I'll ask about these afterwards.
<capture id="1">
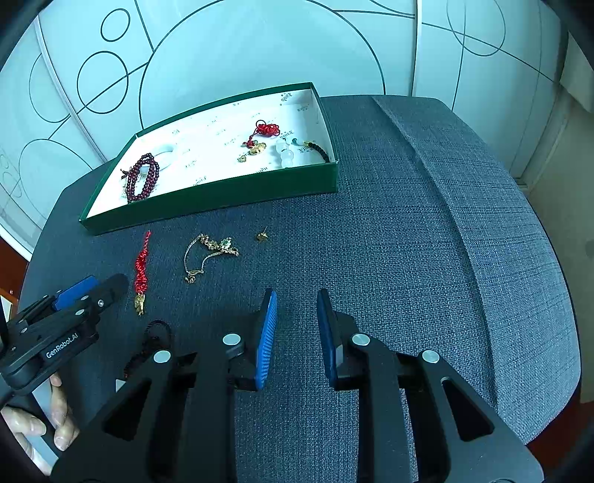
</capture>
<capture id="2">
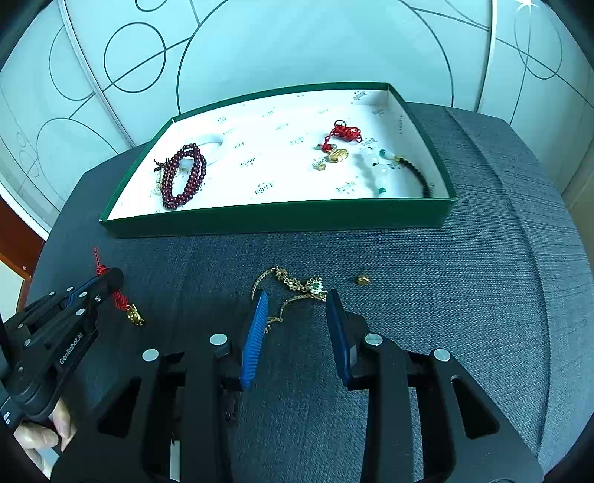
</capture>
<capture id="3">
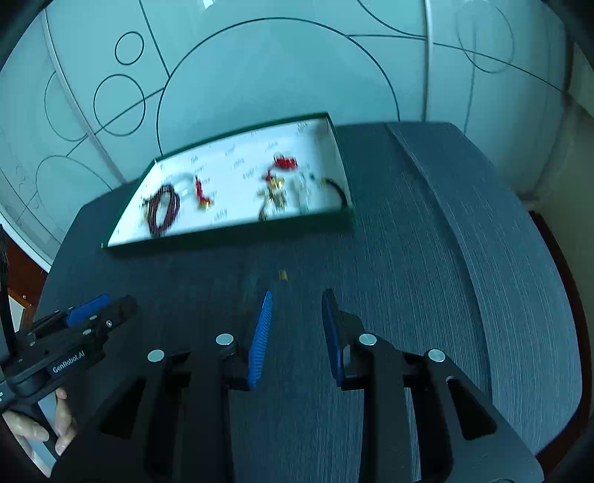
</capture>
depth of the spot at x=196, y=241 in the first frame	19.4cm.
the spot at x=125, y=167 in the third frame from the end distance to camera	29.3cm.
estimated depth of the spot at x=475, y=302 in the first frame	12.9cm.
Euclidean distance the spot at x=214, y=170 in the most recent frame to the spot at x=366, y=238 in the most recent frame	25.5cm.
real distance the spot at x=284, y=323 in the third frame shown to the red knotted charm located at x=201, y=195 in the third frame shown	20.3cm.
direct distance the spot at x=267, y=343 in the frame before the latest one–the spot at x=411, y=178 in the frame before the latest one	17.7cm.
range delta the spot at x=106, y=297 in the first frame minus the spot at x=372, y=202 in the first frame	-7.1cm.
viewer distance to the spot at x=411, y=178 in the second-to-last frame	18.1cm.
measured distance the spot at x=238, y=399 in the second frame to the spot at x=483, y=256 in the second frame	20.1cm.
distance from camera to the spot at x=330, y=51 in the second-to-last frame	24.7cm.
